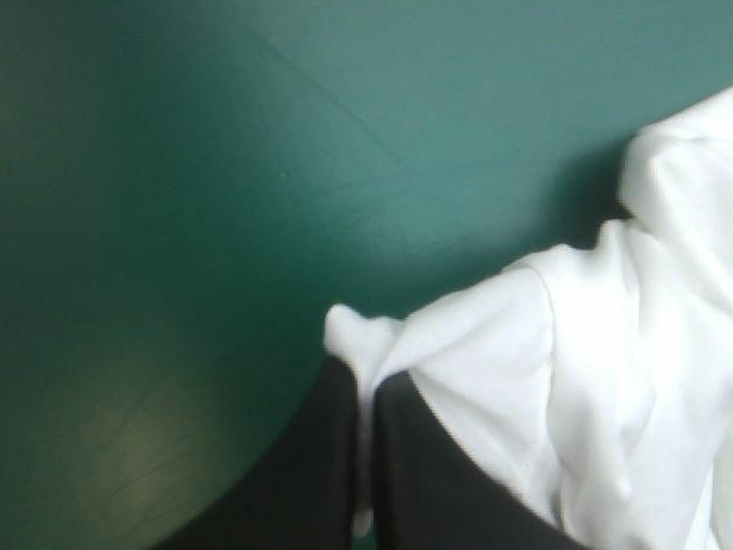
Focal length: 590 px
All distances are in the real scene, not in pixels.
Tell me the distance between the spot at 66,498 and the spot at 286,448. 21 cm
Tell me the distance between the spot at 79,12 and the spot at 373,467. 22 cm
Tell me the distance between the spot at 442,275 and the spot at 406,210. 3 cm
Please tell me the depth of the spot at 406,210 as seen from the camera. 24 cm
Is the spot at 286,448 set back farther from the camera than the spot at 79,12? (Y/N) N
please estimate depth for the spot at 66,498 25 cm
Looking at this photo, what's the depth of the spot at 337,431? 9 cm
